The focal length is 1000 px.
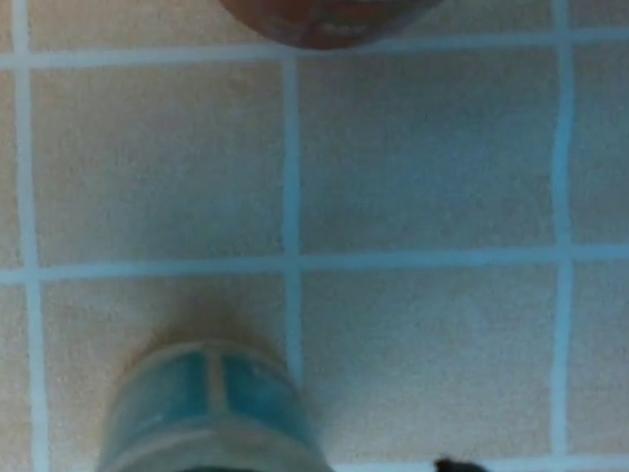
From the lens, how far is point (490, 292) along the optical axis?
189 mm

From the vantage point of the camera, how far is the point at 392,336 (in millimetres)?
187

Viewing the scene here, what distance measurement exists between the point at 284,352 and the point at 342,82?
1.96 inches

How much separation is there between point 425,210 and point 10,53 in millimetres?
80

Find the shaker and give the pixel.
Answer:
[209, 426]

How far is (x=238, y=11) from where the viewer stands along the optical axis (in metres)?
0.175

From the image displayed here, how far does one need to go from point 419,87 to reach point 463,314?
0.137 feet

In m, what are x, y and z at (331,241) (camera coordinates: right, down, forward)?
(0.003, 0.001, 0.185)

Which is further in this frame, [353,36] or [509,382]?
[509,382]

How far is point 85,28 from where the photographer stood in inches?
7.03

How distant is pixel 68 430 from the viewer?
0.180m

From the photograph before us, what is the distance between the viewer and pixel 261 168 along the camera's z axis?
18.3cm

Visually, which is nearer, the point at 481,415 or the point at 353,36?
the point at 353,36

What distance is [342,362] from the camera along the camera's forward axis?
186 millimetres

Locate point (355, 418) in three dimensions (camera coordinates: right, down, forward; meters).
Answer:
(0.008, 0.034, 0.186)

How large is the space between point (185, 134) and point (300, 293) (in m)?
0.036

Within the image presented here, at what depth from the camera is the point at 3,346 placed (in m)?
0.178
